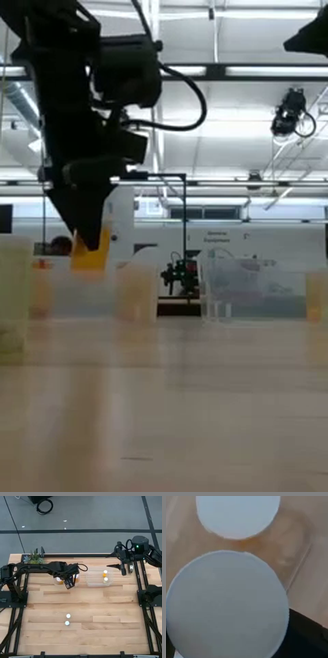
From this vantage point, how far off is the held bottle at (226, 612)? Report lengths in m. 0.081
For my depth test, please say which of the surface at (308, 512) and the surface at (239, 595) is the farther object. surface at (308, 512)
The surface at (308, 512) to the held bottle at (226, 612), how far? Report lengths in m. 0.130
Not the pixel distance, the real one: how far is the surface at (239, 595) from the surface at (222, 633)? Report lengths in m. 0.015
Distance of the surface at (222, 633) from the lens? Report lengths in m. 0.081
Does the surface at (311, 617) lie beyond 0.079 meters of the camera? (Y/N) Y
